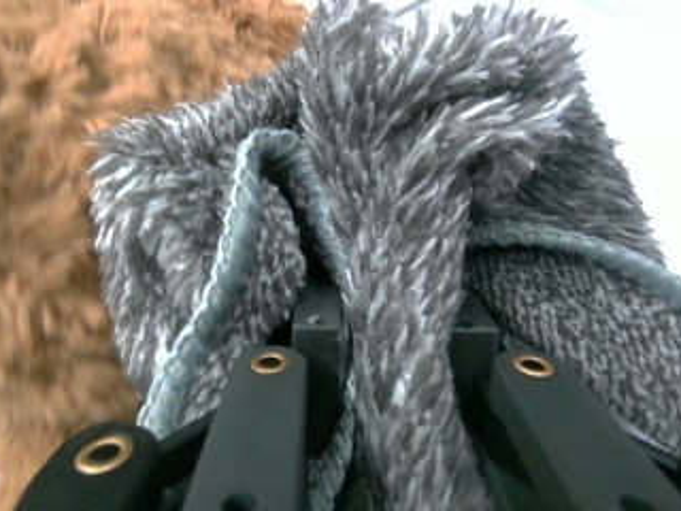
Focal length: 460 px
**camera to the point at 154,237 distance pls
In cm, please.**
8.7

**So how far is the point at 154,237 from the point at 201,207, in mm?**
10

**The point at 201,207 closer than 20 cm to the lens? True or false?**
True.

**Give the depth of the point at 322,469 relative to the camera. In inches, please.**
3.0

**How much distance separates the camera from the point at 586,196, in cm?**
9.5

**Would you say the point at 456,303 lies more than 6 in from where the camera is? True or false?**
False.

